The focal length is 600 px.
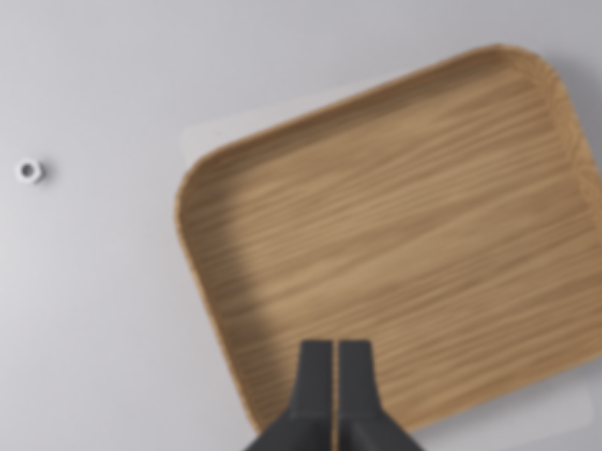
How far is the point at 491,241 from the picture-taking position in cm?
42.1

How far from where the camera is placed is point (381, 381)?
0.416 meters

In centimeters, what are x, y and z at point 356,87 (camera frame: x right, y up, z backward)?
(4.0, 9.7, -43.8)

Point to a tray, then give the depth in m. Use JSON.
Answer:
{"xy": [412, 241], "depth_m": 0.424}

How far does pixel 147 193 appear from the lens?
1.436 feet

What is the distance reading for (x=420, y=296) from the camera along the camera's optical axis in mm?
420

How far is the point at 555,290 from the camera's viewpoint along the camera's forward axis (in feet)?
1.367

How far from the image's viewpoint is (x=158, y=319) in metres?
0.430

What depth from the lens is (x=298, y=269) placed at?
16.74 inches

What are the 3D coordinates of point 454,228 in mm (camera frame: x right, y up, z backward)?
(108, -3, -423)

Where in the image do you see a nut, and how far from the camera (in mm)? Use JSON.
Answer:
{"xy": [23, 170], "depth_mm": 439}

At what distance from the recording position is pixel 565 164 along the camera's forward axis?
0.424 metres
